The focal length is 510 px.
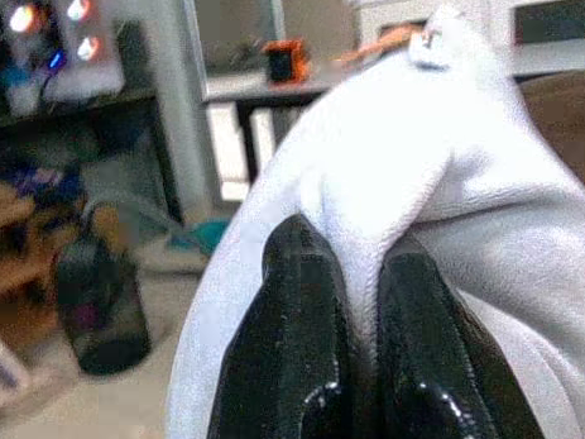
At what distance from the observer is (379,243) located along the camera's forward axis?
79mm

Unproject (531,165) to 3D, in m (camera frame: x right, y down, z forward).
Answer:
(0.051, -0.012, 0.108)

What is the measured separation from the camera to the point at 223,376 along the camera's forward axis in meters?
0.07

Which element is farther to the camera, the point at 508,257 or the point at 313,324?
the point at 508,257

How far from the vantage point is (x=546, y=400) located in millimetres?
100

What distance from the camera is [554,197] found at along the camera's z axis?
0.348ft

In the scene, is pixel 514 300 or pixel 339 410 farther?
pixel 514 300

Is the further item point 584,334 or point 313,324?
point 584,334

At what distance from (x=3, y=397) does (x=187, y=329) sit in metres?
1.23

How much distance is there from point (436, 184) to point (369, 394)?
40 millimetres

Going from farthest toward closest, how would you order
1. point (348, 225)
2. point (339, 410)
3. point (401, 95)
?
1. point (401, 95)
2. point (348, 225)
3. point (339, 410)

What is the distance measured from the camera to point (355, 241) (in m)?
0.08

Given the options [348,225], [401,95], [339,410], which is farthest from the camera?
[401,95]

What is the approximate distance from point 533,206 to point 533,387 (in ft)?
0.12

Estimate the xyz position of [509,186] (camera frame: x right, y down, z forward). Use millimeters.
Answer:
(45, -7, 104)

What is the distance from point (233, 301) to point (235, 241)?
0.076 ft

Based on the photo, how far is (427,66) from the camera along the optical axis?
145 millimetres

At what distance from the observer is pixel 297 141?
146mm

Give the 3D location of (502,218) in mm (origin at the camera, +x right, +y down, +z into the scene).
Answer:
(44, 0, 105)

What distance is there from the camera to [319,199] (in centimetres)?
9.4

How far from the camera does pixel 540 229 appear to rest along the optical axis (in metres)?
0.10
